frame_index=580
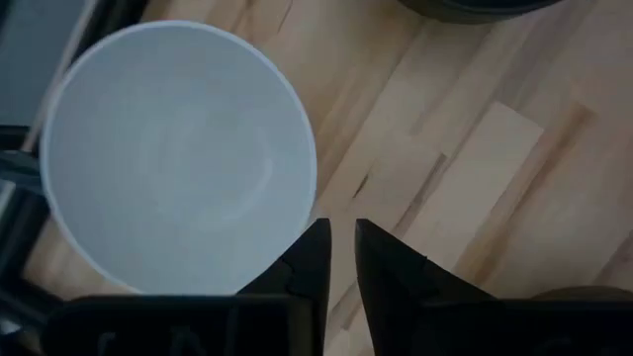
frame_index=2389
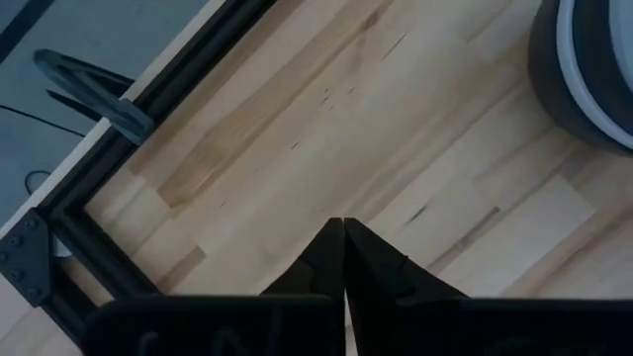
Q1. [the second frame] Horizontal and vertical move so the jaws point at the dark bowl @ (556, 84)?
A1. 12 cm right; 5 cm up

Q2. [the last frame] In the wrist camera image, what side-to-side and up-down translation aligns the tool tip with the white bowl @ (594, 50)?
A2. 12 cm right; 6 cm up

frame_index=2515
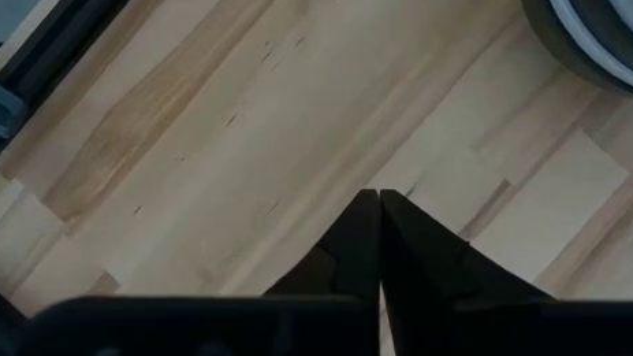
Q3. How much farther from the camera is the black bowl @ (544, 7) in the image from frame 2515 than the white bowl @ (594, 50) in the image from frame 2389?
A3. 4 cm

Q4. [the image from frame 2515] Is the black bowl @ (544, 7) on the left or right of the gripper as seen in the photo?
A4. right

